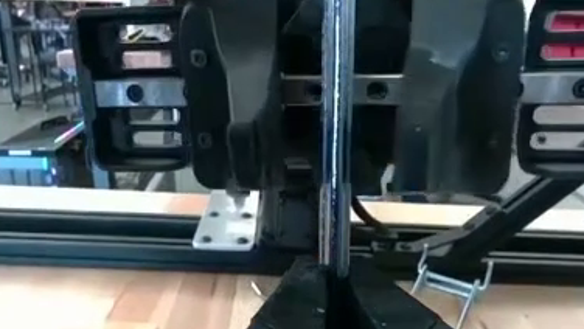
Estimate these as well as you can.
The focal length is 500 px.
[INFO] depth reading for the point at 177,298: 37 centimeters
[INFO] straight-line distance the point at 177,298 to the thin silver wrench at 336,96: 31 centimeters
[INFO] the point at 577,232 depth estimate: 47 centimeters
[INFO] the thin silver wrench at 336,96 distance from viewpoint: 10 centimeters
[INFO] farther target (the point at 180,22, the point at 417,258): the point at 417,258
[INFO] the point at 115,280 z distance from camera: 39 centimeters
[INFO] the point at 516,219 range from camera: 40 centimeters
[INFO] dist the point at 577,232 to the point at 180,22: 46 centimeters
